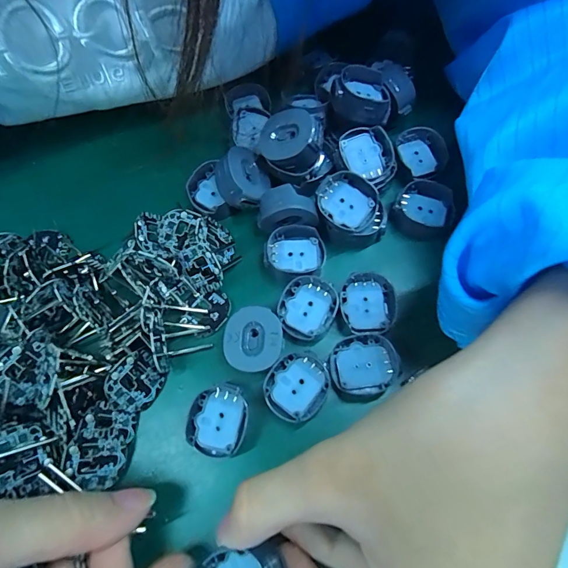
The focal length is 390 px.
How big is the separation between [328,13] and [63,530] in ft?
0.79

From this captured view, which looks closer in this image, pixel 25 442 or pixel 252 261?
pixel 25 442

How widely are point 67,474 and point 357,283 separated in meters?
0.14

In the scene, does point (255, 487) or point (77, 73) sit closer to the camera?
point (255, 487)

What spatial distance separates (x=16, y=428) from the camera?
0.14m

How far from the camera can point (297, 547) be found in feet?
0.46

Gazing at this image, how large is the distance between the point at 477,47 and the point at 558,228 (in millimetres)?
138

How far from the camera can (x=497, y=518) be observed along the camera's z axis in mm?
85

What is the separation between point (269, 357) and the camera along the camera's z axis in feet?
0.53

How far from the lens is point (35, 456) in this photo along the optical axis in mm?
142

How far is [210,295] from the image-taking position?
18.5cm

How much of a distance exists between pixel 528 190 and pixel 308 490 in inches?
3.83

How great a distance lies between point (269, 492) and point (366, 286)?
0.10 metres

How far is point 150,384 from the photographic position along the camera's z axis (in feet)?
0.55

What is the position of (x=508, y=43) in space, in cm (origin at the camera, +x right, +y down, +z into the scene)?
(9.2, -9.8, 15.8)

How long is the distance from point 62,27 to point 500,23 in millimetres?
186

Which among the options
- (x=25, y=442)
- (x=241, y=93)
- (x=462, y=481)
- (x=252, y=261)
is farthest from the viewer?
(x=241, y=93)

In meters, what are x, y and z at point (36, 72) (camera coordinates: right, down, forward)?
(-0.113, -0.097, 0.177)

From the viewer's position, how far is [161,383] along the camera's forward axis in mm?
171

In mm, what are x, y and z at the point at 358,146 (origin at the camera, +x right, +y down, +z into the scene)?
(37, -67, 190)

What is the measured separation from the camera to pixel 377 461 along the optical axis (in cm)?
9.8

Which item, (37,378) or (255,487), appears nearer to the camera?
(255,487)

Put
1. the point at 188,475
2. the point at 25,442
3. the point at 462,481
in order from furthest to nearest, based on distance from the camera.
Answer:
the point at 188,475 → the point at 25,442 → the point at 462,481
